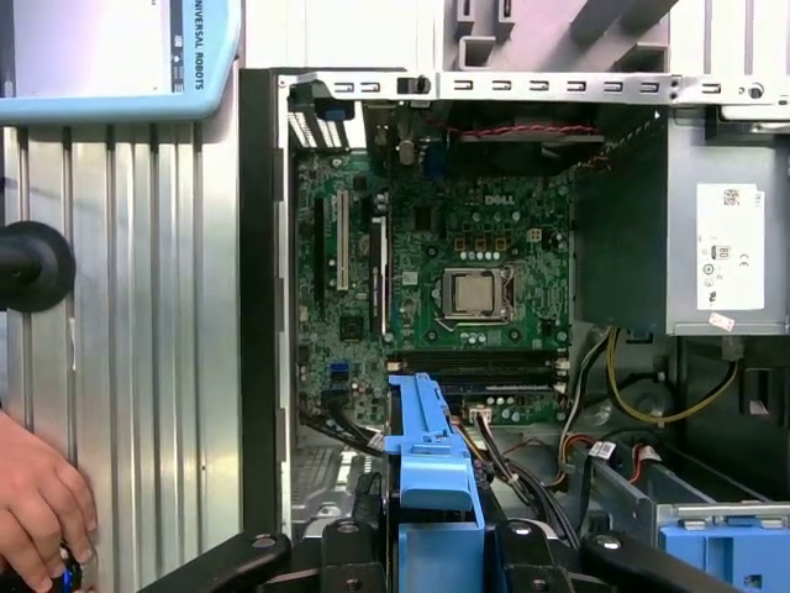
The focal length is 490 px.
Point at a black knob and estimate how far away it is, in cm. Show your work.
Pixel: (31, 266)
Edges: (38, 222), (38, 311)
Size in the image = 311 - 222 = 89 px
Real size: about 8.1 cm
Distance from the camera = focal length * real size / size in the image = 490 * 8.1 / 89 = 44.6 cm
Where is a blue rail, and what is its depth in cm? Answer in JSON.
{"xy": [430, 457], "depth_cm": 13.6}
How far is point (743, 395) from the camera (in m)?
0.307
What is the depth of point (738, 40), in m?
0.455
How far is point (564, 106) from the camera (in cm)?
28.8
